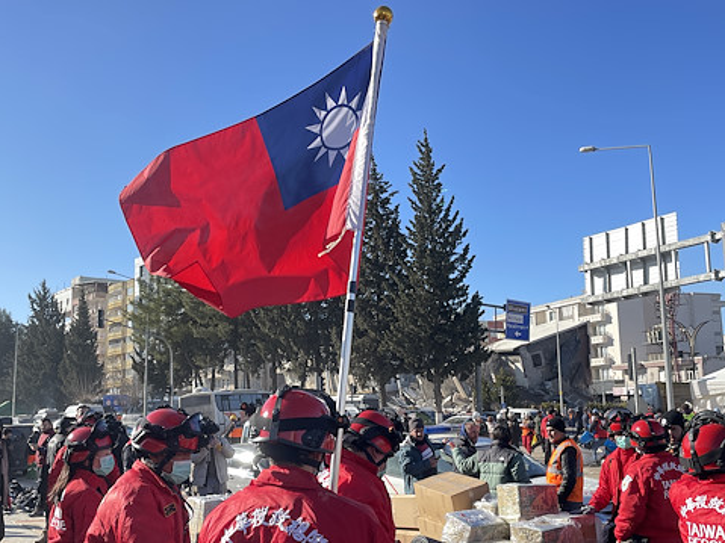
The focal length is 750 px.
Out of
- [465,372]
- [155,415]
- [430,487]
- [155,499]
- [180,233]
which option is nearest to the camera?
[155,499]

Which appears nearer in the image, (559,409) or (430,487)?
(430,487)

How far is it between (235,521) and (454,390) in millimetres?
59707

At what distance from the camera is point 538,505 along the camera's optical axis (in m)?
7.73

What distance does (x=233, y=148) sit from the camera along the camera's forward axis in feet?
19.1

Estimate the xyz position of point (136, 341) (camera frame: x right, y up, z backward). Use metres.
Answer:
(-17.96, -5.54, -58.90)

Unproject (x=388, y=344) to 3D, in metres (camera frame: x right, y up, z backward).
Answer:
(1.42, -4.04, -41.75)

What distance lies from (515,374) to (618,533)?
58800 mm

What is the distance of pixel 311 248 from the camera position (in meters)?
5.53

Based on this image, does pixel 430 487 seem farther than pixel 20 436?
No

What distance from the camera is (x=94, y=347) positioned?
257 feet

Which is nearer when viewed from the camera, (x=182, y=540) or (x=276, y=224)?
(x=182, y=540)

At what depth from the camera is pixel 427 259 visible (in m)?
42.5

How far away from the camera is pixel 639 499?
5.83 m

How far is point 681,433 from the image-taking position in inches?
338

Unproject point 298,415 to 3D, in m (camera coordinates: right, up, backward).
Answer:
(-0.26, -0.59, -3.05)

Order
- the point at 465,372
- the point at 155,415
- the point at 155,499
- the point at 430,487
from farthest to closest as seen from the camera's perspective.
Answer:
the point at 465,372, the point at 430,487, the point at 155,415, the point at 155,499

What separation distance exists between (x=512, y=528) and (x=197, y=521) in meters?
3.62

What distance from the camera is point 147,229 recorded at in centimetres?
557

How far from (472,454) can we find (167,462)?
6.61 meters

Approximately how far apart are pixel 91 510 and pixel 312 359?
1639 inches

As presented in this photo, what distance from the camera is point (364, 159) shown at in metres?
5.13

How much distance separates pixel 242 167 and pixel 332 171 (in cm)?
71
